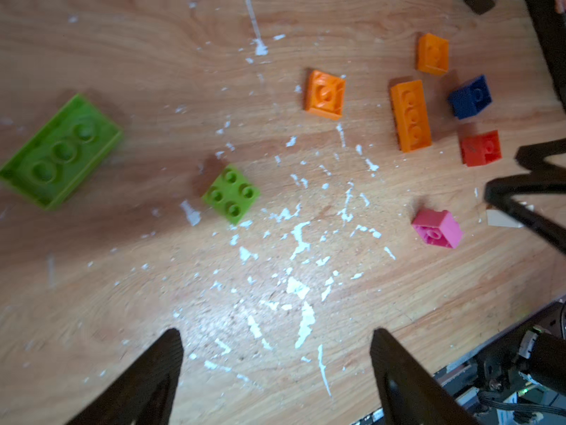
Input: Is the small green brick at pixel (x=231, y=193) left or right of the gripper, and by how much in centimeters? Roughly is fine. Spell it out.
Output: left three centimetres
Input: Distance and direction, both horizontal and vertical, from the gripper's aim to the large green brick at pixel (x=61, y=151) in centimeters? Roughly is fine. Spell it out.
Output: left fourteen centimetres, up five centimetres
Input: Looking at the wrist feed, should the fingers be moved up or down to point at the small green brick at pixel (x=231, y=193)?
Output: up
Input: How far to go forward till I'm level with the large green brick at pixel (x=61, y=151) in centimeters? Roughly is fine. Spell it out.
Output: nine centimetres
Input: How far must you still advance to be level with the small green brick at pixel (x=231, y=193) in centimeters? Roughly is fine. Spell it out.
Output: ten centimetres
